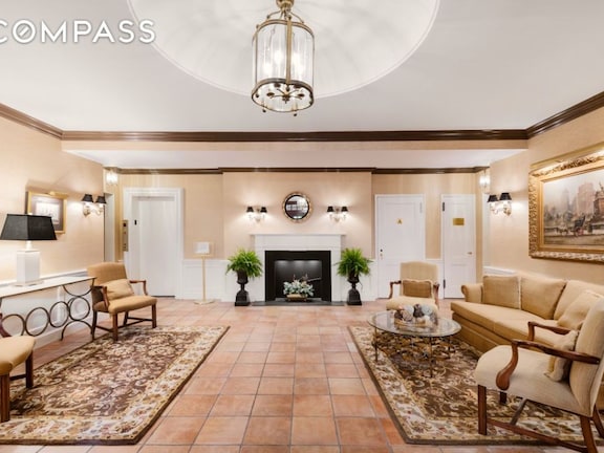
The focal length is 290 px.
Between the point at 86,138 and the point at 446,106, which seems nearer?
the point at 446,106

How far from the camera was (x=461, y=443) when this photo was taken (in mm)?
1957

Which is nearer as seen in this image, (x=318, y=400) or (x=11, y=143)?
(x=318, y=400)

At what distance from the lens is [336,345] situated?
365 centimetres

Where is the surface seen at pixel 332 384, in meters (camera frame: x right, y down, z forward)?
(0.29, 1.47, 2.71)

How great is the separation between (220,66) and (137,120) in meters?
1.64

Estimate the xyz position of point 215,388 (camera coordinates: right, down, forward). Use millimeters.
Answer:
(-784, 1472, 2649)

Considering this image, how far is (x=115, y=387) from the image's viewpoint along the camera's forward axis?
2.67 meters

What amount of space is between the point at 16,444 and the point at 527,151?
6219 mm

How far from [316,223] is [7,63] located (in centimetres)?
465

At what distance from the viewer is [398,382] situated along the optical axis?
2722 mm

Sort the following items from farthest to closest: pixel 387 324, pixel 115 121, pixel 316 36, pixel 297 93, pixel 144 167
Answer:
pixel 144 167 → pixel 115 121 → pixel 387 324 → pixel 316 36 → pixel 297 93

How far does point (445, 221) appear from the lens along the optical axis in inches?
238

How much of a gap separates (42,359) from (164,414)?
6.98ft

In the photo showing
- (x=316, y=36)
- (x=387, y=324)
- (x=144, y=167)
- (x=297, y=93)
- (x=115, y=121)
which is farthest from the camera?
(x=144, y=167)

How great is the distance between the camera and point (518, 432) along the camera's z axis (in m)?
1.93

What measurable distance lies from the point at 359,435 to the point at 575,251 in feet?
10.8

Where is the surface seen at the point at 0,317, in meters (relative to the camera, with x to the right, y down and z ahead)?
(-2.66, 0.80, 2.57)

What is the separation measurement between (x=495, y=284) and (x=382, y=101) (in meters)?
2.75

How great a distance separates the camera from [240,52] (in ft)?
9.09

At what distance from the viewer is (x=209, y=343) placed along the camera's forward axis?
3.69 m

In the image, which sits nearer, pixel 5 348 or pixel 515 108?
pixel 5 348

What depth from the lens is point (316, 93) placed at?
10.5 ft
